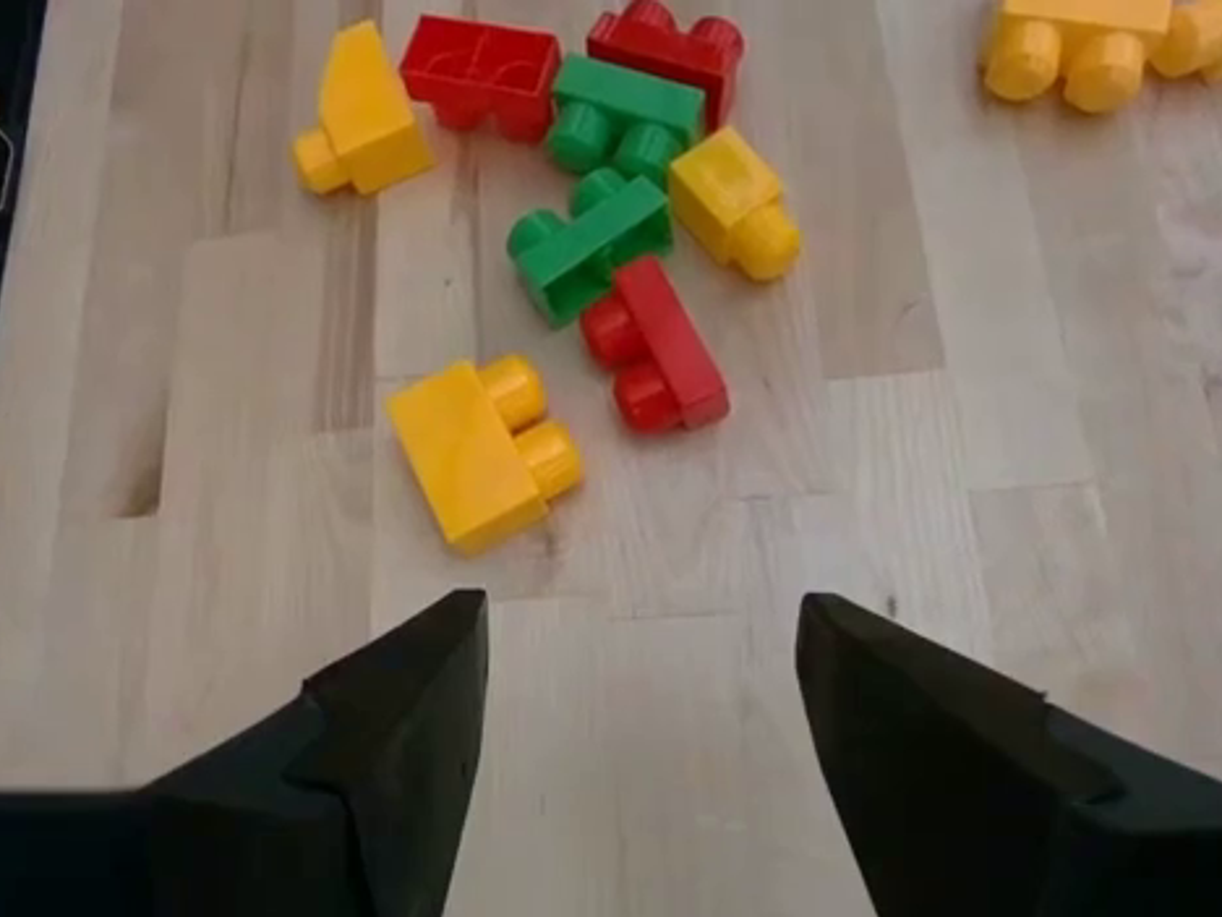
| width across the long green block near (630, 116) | 4.2 cm. |
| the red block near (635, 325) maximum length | 6.4 cm. |
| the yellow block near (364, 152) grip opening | 5.1 cm. |
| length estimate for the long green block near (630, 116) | 6.1 cm. |
